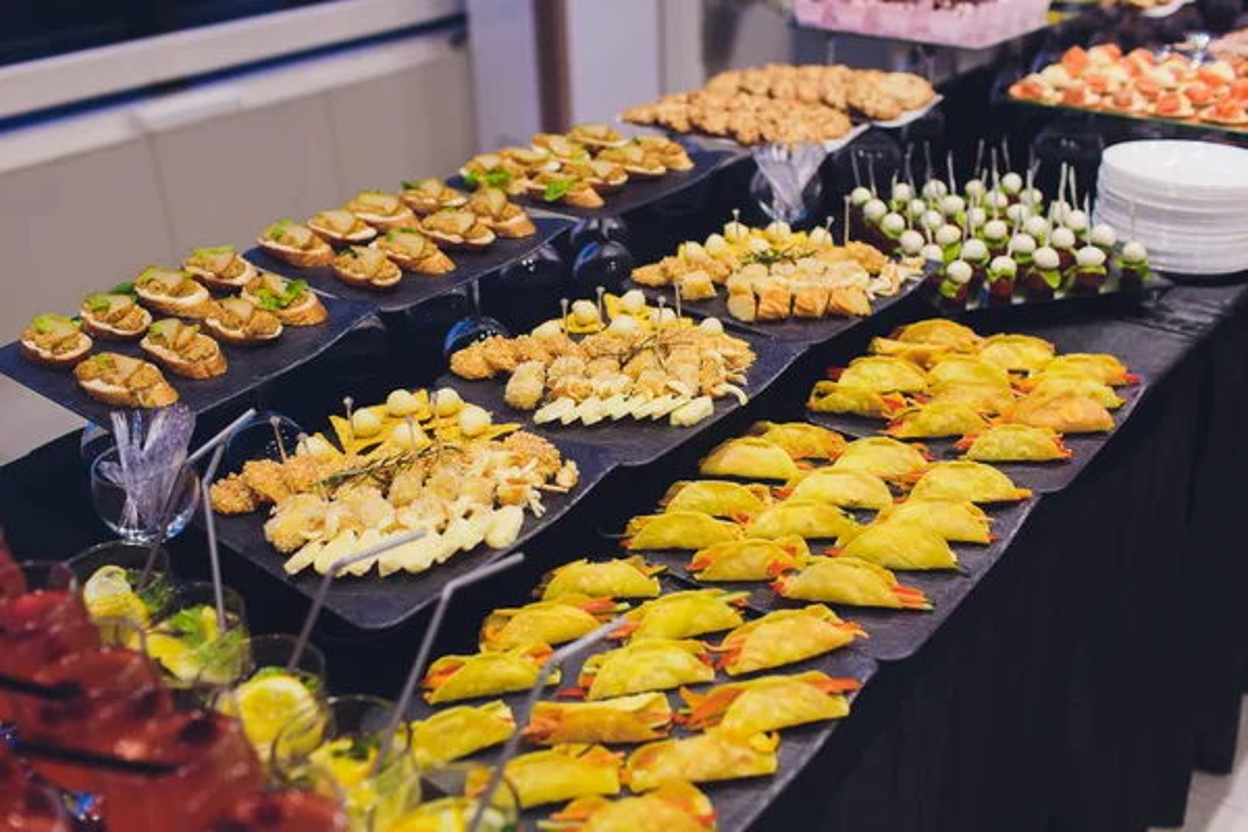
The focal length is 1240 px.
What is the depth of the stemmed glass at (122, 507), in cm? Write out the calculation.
Opposite edges: (90, 495), (199, 495)
Real span ≈ 18.5 cm
Span in pixels = 199 - 90 = 109 px
Distance from the camera = focal length · real span / span in pixels = 1240 · 18.5 / 109 = 210.5 cm
